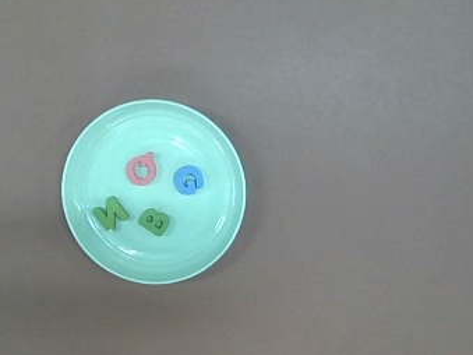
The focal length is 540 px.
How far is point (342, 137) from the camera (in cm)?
59.0
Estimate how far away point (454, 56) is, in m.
0.57
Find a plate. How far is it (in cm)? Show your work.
Pixel: (154, 182)
Edges: (153, 99), (153, 283)
Size in the image = 283 - 99 = 184 px
Actual size ~ 19.8 cm
Depth = focal length * actual size / size in the image = 540 * 19.8 / 184 = 58.1 cm
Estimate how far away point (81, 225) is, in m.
0.59
